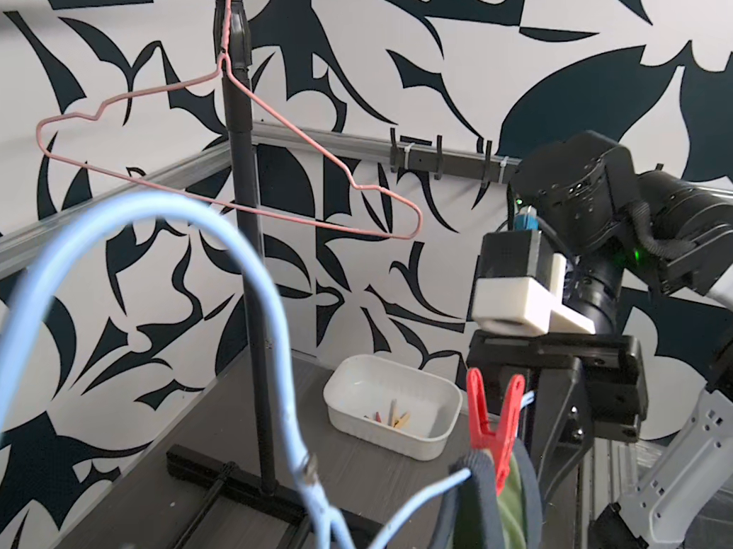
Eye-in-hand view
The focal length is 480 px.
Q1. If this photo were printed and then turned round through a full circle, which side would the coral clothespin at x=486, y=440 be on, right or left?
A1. right

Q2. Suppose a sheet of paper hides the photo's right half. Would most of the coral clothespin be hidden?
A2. yes

